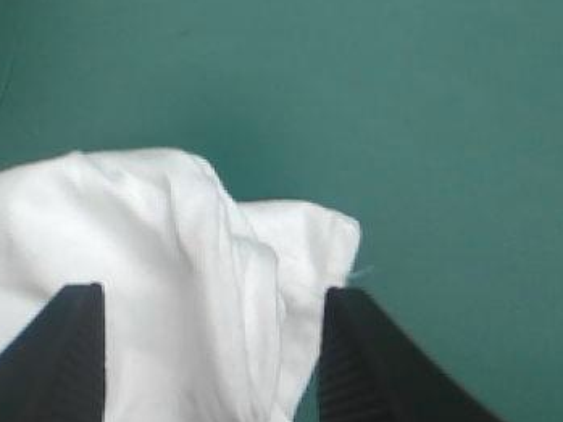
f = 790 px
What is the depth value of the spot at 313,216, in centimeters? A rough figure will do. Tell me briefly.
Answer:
In this image, the depth of the spot at 313,216 is roughly 24 centimeters.
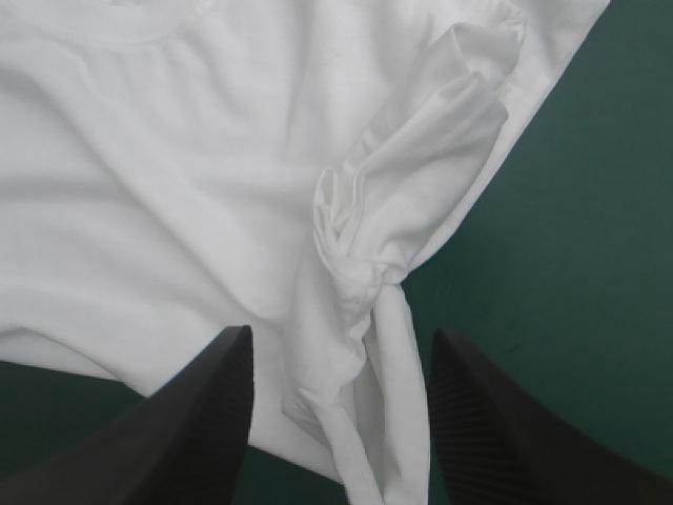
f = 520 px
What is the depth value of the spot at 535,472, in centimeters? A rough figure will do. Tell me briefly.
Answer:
In this image, the depth of the spot at 535,472 is roughly 7 centimeters.
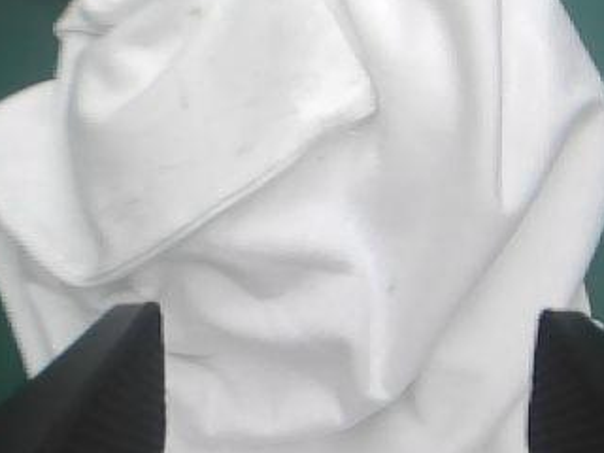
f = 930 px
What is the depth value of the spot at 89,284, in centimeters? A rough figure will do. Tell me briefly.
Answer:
In this image, the depth of the spot at 89,284 is roughly 31 centimeters.
